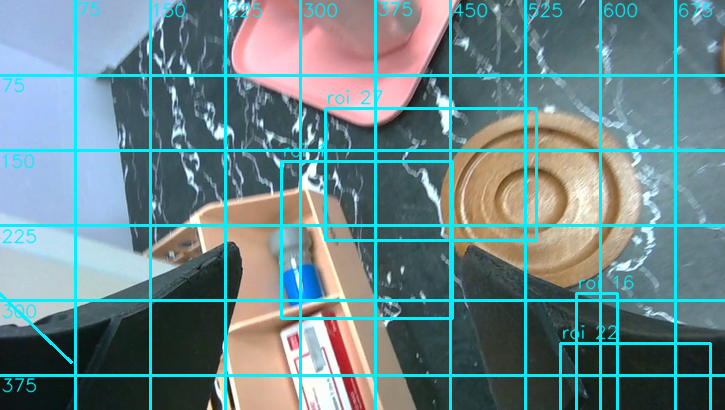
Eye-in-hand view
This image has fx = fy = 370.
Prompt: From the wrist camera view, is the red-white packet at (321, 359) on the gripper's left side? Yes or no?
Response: Yes

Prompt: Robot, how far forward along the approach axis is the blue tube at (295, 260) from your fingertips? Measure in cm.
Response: 6.7

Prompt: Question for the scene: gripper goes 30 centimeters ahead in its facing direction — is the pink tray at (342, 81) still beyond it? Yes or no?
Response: No

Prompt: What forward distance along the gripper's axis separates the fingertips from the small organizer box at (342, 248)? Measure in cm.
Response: 6.7

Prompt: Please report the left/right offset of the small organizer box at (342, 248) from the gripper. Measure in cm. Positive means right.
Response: -0.7

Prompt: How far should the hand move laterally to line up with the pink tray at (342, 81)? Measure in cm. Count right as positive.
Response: -0.9

